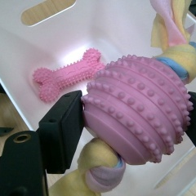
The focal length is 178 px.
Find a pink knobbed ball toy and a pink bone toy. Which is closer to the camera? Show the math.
Pink knobbed ball toy: at (136, 108), depth: about 7.3 cm
Pink bone toy: at (67, 75), depth: about 28.0 cm
Comparison: 7.3 < 28.0
Closer to the camera: pink knobbed ball toy
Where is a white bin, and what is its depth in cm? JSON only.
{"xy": [0, 45], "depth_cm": 21.2}
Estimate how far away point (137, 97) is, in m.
0.076
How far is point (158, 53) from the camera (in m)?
0.254
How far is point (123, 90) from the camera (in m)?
0.077
